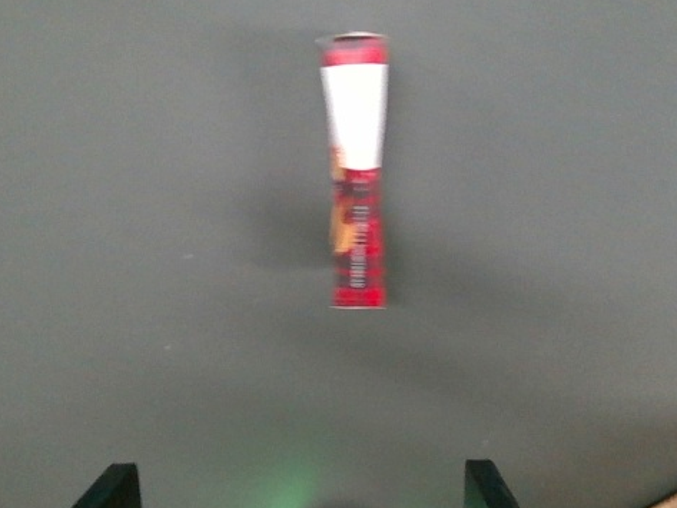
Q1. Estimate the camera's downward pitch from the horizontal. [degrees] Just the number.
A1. 69

